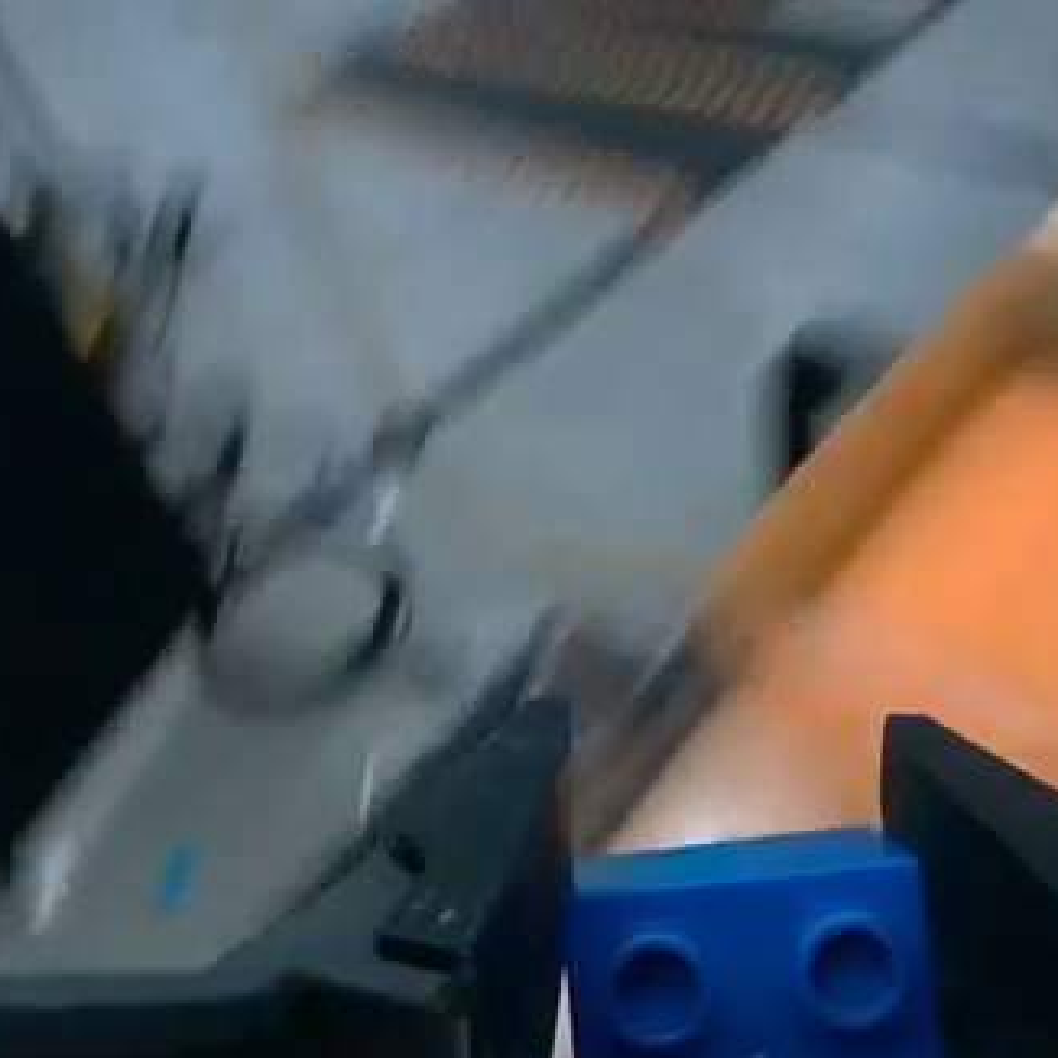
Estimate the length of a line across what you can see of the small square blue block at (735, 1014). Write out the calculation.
Physical span ≈ 3.0 cm
Opposite edges: (576, 1030), (931, 995)
Span in the image = √((931 - 576)² + (1030 - 995)²) = 357 px
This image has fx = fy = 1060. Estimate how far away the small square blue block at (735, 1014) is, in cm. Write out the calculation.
Depth = focal length × physical span / span in the image = 1060 × 3.0 / 357 = 8.9 cm
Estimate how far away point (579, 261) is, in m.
1.960
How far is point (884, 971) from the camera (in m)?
0.087
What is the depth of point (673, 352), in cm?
175.1
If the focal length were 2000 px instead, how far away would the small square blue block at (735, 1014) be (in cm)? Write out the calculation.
Depth = focal length × physical span / span in the image = 2000 × 3.0 / 357 = 16.8 cm
